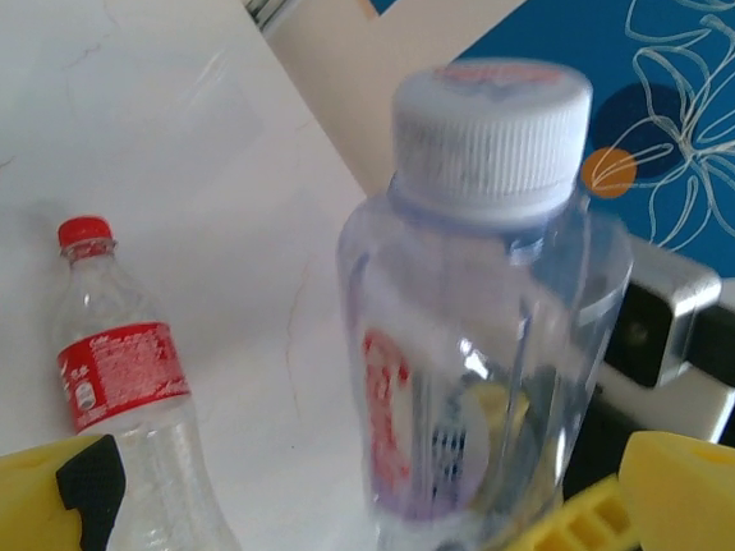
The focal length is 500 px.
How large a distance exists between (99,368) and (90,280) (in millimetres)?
69

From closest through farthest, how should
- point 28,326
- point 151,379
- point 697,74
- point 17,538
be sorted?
1. point 17,538
2. point 151,379
3. point 28,326
4. point 697,74

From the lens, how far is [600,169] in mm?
612

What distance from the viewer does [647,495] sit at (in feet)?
0.28

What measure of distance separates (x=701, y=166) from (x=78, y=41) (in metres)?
0.65

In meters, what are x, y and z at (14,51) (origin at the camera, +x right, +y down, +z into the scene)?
(-0.266, -0.168, 0.370)

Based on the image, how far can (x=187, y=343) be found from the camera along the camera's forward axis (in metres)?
0.37

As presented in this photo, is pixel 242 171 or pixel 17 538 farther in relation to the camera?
pixel 242 171

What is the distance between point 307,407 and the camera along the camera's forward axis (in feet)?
1.39

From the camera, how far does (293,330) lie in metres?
0.46

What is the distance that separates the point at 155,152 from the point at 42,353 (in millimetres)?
206

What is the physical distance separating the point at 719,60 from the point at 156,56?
1.920 feet

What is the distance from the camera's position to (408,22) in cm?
66.0

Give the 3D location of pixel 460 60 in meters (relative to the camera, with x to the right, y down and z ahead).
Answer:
(0.120, -0.277, 0.646)

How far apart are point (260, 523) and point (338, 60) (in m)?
0.61

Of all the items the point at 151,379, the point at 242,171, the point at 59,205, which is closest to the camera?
the point at 151,379

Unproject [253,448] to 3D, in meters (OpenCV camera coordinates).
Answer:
(-0.083, 0.127, 0.368)

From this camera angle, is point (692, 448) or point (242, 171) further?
point (242, 171)

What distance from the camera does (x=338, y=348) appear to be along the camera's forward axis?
1.608ft

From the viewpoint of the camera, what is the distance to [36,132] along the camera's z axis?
1.159 feet

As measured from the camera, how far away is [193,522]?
312 mm

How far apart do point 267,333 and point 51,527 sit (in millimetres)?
358

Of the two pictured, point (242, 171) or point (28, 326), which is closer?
point (28, 326)
